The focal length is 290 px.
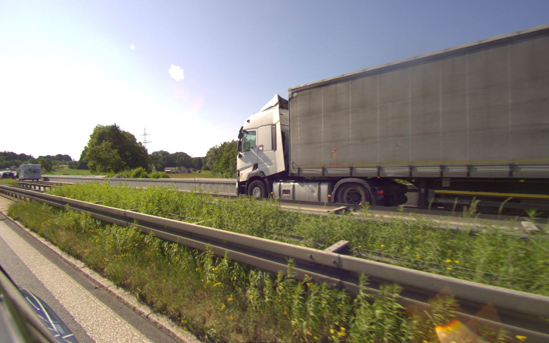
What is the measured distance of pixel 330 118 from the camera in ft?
28.1

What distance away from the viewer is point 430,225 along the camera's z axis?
3308 millimetres

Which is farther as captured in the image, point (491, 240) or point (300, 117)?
point (300, 117)

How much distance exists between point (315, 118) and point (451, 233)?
656 centimetres

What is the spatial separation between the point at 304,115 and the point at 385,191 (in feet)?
11.1

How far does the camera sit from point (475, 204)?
110 inches

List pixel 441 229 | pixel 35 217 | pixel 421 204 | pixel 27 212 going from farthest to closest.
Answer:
pixel 27 212 → pixel 35 217 → pixel 421 204 → pixel 441 229

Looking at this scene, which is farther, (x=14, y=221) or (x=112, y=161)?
(x=112, y=161)

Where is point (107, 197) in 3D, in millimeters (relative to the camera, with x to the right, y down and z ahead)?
(-3914, 626, 6873)

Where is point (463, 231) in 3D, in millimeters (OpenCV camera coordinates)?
(1773, 548, 2620)

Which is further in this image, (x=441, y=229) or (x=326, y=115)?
(x=326, y=115)

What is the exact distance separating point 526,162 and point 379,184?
3899 mm

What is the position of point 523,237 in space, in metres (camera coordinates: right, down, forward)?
(2.06, 0.53, 2.32)

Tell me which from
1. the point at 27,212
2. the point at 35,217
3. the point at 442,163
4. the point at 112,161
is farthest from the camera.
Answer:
the point at 112,161

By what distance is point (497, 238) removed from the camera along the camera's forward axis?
228 centimetres

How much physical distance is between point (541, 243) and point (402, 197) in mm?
5447

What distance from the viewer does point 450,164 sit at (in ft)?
21.4

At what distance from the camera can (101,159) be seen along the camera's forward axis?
57485 mm

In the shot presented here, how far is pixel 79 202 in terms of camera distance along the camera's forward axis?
24.8 feet

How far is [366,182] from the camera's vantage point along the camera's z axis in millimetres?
10209

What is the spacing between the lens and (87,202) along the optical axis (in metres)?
7.21

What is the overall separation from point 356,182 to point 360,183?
1.72ft

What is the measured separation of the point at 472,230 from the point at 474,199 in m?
0.30
